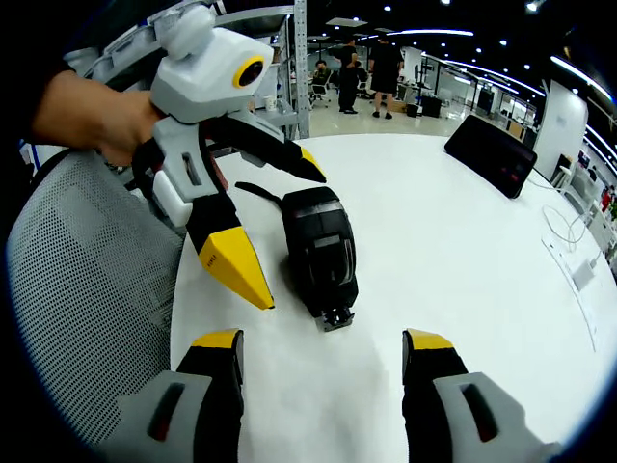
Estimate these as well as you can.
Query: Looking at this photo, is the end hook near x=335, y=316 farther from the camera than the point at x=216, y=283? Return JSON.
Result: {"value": false}
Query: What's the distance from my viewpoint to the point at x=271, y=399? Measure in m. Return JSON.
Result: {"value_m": 0.12}
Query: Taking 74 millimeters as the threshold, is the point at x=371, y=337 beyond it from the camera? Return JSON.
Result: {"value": true}
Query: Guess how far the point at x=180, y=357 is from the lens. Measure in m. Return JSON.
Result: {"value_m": 0.13}
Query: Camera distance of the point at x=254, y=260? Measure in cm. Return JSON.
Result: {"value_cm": 10}
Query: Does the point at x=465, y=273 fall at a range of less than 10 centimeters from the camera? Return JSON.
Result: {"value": false}
